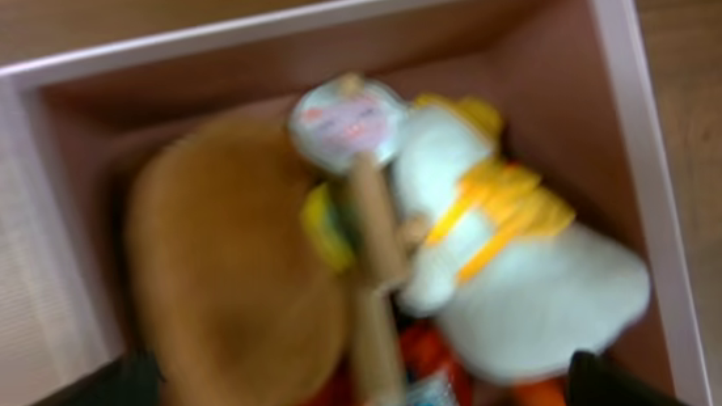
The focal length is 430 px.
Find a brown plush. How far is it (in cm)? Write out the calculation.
Position in the image: (240, 297)
Edge pixels: (137, 302), (313, 252)
Size in the image = √((313 - 137)² + (302 - 252)²) = 183 px
Actual size ≈ 5.9 cm
Distance from the camera = focal length · actual size / size in the image = 430 · 5.9 / 183 = 13.9 cm
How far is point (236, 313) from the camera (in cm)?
13.5
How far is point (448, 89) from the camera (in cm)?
22.6
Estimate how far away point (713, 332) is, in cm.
27.3
